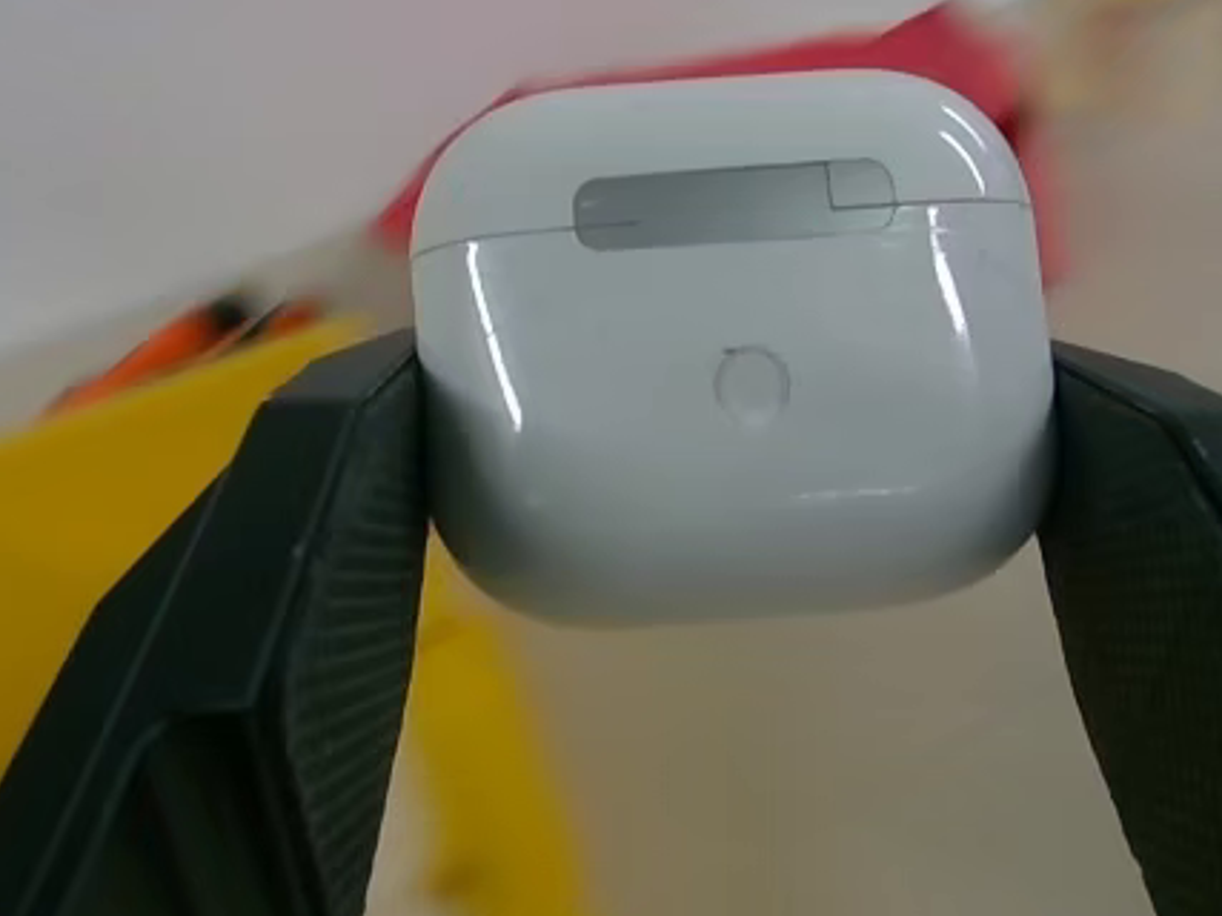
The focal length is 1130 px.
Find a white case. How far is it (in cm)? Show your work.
Position in the image: (731, 342)
Opposite edges: (424, 366), (1047, 328)
Span in pixels = sqrt((1047 - 424)**2 + (366 - 328)**2) = 624 px
Physical span ~ 5.1 cm
Distance = focal length * physical span / span in pixels = 1130 * 5.1 / 624 = 9.2 cm
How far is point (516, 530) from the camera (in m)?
0.088
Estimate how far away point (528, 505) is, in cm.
8.8
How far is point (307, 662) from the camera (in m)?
0.063
